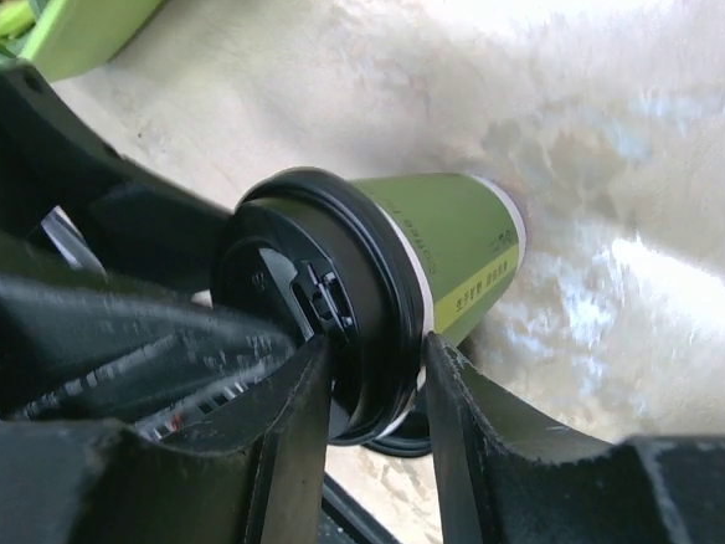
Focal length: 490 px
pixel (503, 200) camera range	21.2 cm
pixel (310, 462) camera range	9.9 cm
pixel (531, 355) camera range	23.6 cm
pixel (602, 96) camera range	18.3 cm
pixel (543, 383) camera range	23.7 cm
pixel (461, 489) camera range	7.9 cm
